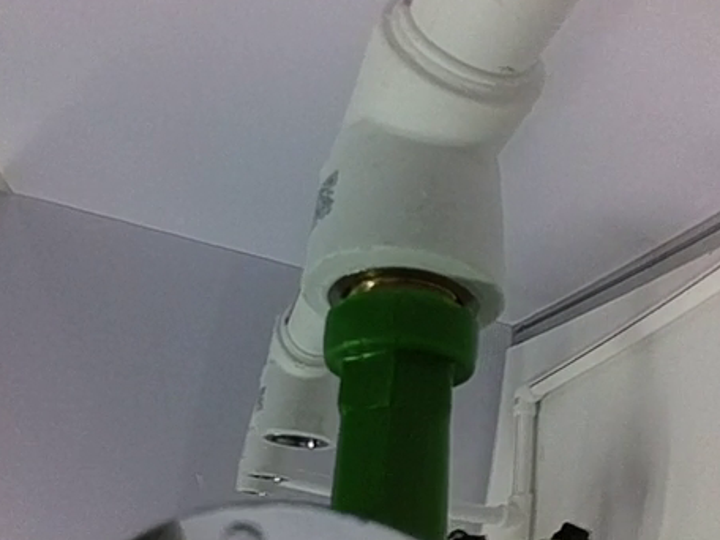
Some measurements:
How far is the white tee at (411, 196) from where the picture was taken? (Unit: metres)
0.090
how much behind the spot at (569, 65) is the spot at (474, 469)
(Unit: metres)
0.436
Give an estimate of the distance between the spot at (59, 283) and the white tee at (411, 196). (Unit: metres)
0.885
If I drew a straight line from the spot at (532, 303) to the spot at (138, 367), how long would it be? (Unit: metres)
0.627
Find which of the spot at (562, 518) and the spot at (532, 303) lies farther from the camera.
spot at (532, 303)
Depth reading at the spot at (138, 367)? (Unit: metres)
0.799
